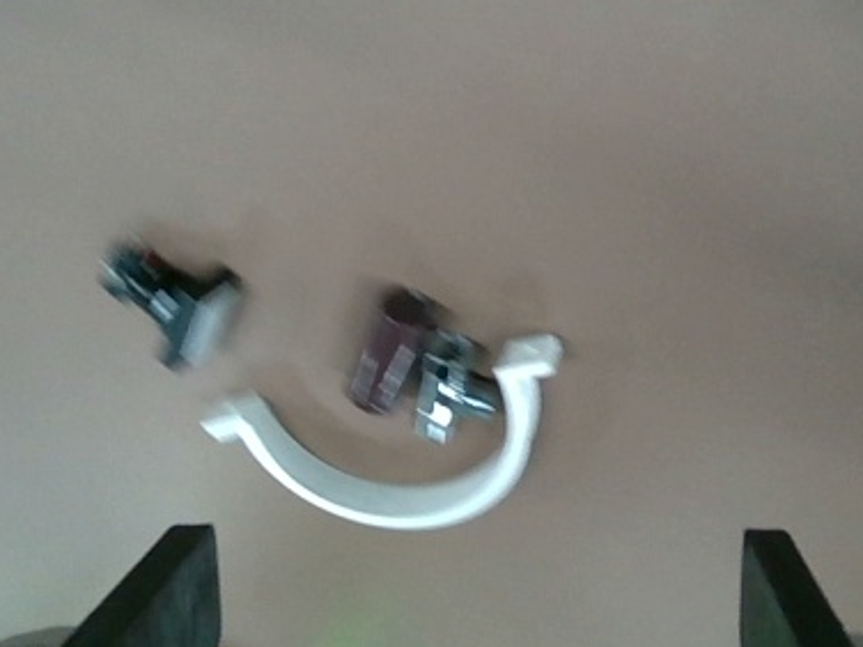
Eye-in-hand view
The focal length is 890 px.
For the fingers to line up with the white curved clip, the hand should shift 0.147 metres left.
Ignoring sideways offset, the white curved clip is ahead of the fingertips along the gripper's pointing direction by 0.311 metres.
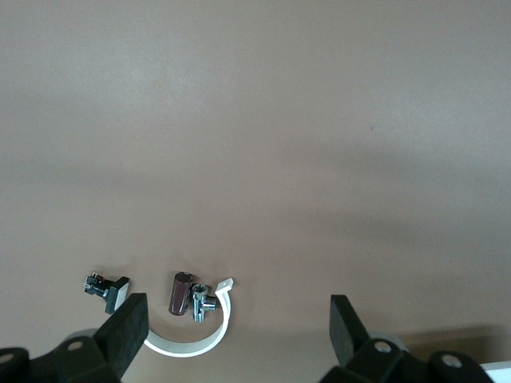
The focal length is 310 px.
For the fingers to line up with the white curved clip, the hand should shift 0.135 metres left.
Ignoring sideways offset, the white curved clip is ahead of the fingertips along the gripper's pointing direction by 0.329 metres.
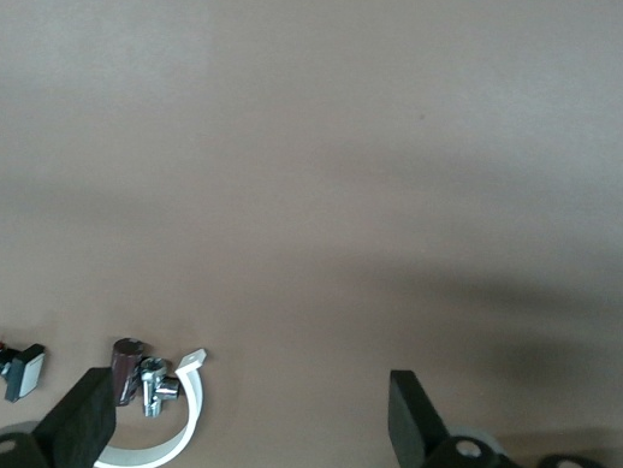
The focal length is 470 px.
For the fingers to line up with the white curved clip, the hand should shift 0.167 metres left.
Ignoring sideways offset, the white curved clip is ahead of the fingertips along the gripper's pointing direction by 0.311 metres.
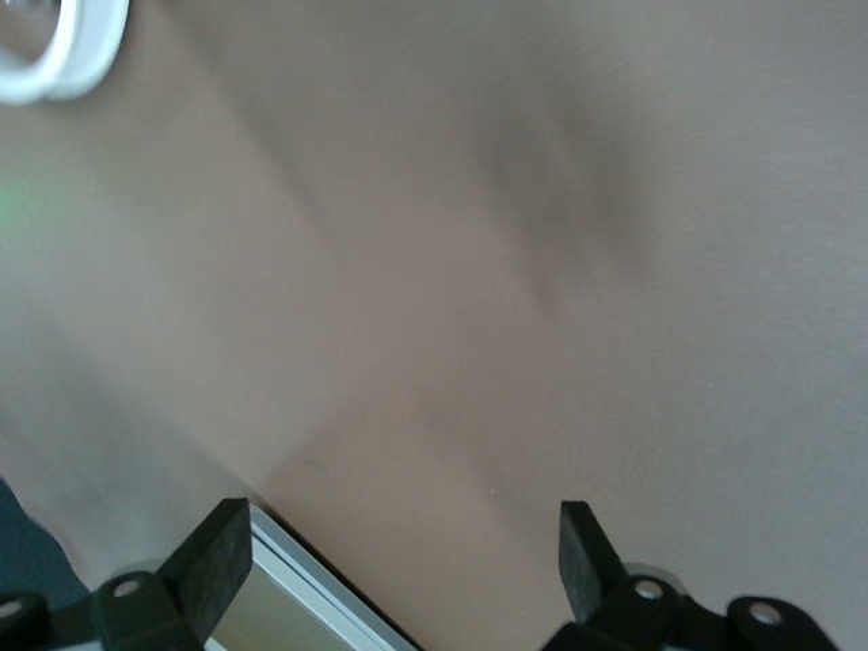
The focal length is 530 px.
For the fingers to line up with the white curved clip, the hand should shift 0.157 metres left.
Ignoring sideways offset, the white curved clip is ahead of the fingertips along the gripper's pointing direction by 0.092 metres.
